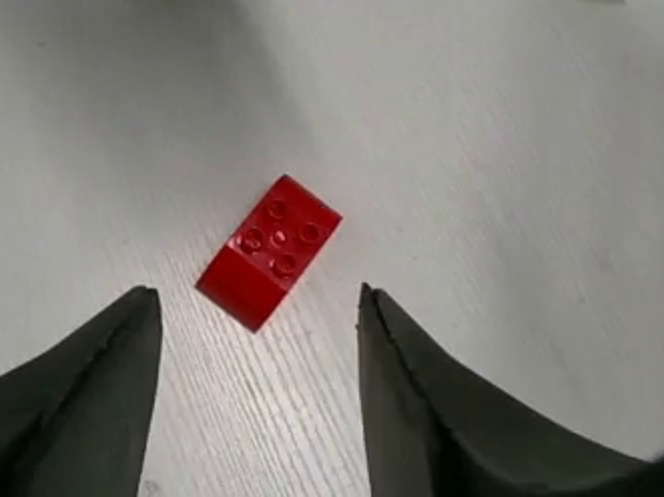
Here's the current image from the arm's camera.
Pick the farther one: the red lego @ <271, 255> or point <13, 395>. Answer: the red lego @ <271, 255>
